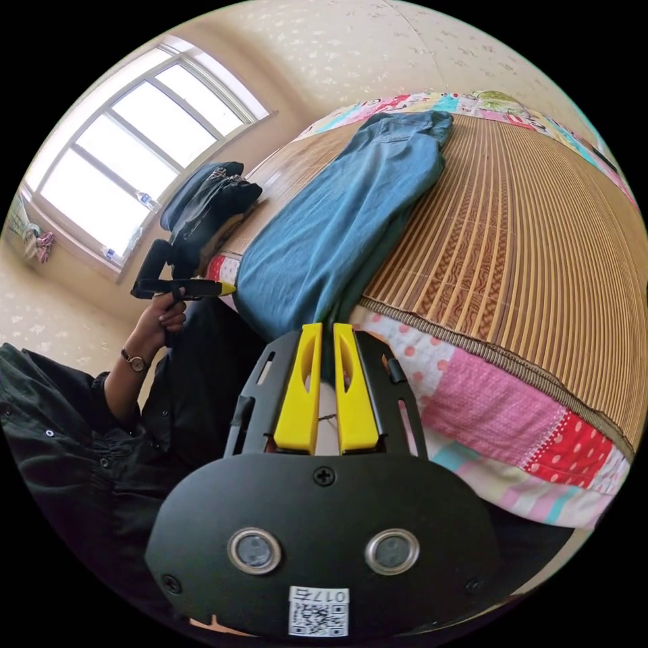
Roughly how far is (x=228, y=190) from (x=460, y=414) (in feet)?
2.131

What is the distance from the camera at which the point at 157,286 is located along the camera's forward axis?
0.812 feet

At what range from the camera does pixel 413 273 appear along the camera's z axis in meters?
0.178

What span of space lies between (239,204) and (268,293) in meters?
0.385

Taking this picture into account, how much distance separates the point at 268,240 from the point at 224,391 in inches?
11.82

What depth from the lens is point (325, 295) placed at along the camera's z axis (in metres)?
0.194

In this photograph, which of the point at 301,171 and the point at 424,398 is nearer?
the point at 424,398

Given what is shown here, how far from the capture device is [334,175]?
1.099ft

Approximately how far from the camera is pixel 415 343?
0.154 meters

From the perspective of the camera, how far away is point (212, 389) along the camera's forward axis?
1.035ft

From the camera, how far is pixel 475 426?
0.381 ft

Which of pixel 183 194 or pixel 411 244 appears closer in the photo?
pixel 411 244

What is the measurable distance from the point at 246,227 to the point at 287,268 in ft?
0.983

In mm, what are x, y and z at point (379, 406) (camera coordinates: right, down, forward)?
(21, 30, 70)

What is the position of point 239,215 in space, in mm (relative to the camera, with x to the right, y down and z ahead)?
(-251, -334, 457)

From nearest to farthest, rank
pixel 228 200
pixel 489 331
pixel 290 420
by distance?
pixel 290 420, pixel 489 331, pixel 228 200

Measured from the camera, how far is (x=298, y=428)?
0.206ft

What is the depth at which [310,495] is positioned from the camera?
0.039 meters

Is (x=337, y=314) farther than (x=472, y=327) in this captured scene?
Yes

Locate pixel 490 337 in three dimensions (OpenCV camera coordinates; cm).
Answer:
(13.2, 0.5, 11.8)

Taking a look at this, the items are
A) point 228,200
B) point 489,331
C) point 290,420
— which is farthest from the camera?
point 228,200

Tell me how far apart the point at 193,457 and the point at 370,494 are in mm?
348
